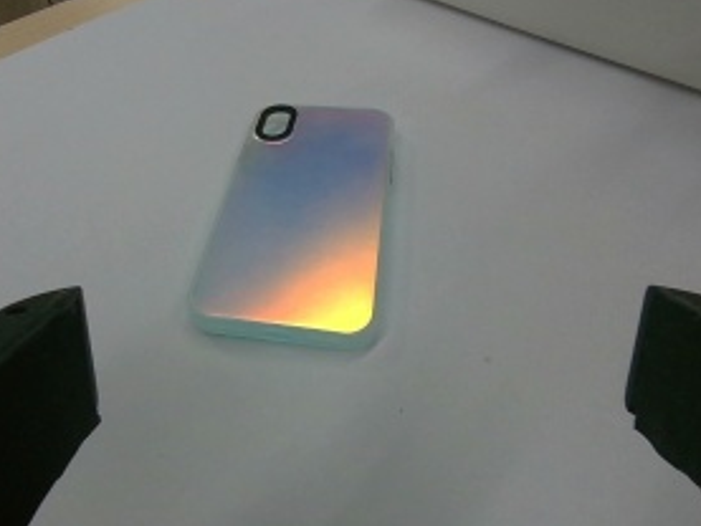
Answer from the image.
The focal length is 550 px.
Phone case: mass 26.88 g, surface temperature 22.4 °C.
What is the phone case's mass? The phone case's mass is 26.88 g.
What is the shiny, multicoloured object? A phone case
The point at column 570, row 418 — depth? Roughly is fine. 19 cm
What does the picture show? An iridescent phone case lies on a pale surface, with two dark gripper fingers at the sides of the view.
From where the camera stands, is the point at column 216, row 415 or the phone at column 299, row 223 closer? The point at column 216, row 415
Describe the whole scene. A pale, mostly empty surface holds a single shiny phone case with blue, orange and yellow reflections and a black-ringed camera opening. Two dark gripper fingers reach in from the left and right edges. A light-coloured object or panel is partly visible at the top right.
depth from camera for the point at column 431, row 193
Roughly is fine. 27 cm
